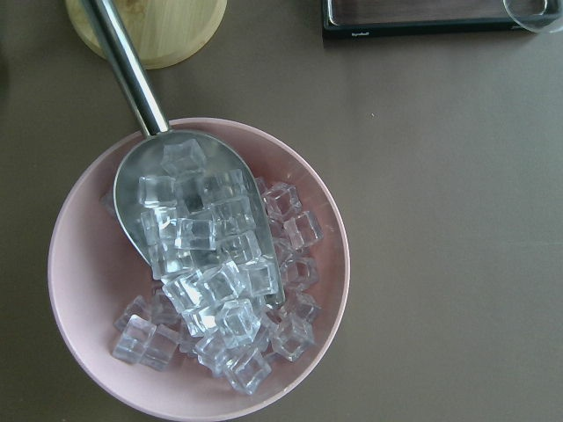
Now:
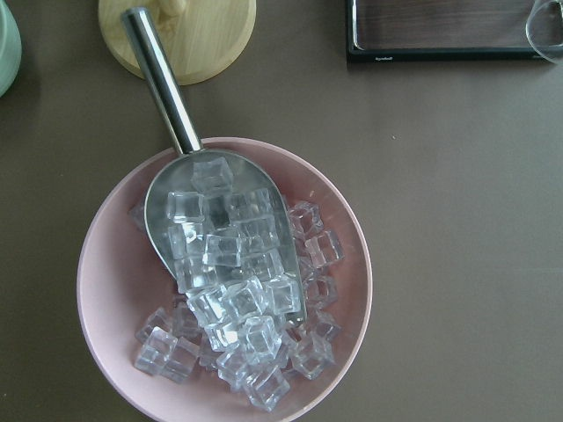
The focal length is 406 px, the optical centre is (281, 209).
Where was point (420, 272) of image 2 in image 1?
[403, 250]
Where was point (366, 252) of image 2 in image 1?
[343, 232]
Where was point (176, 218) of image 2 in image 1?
[147, 203]
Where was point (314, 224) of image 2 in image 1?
[292, 205]
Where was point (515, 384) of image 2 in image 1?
[501, 359]
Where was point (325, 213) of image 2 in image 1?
[302, 193]
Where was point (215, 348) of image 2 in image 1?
[193, 334]
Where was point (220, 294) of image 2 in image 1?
[196, 279]
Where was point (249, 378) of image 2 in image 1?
[229, 362]
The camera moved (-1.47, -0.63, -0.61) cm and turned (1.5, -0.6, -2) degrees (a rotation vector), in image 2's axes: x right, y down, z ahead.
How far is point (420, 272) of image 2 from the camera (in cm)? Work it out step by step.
Same point in image 1: (403, 250)
Lens distortion: small
With the camera's turn undone = (403, 250) rotated by (-1.5, 0.6, 2) degrees = (406, 265)
Parallax in x = 406 - 420 = -14 px
Pixels from centre = 406 - 281 = 125 px
Depth = (focal length * move right - pixels from centre * move ahead) / parallax = (406 * (-1.47) - 125 * (-0.61)) / (-14) = (-596.82 - (-76.25)) / (-14) = -520.57 / (-14) = 37.2 cm
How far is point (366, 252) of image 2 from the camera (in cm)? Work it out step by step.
Same point in image 1: (343, 232)
Lens distortion: small
With the camera's turn undone = (343, 232) rotated by (-1.5, 0.6, 2) degrees = (346, 245)
Parallax in x = 346 - 366 = -20 px
Pixels from centre = 346 - 281 = 65 px
Depth = (focal length * move right - pixels from centre * move ahead) / parallax = (406 * (-1.47) - 65 * (-0.61)) / (-20) = (-596.82 - (-39.65)) / (-20) = -557.17 / (-20) = 27.9 cm
